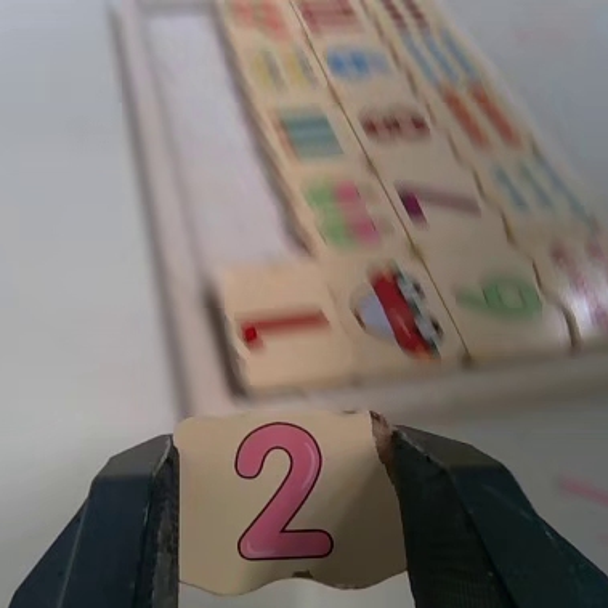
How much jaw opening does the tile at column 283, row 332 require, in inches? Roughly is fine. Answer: 1 in
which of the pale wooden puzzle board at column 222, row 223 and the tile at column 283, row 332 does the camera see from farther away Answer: The pale wooden puzzle board
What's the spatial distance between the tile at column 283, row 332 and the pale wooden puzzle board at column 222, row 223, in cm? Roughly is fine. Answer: 4 cm
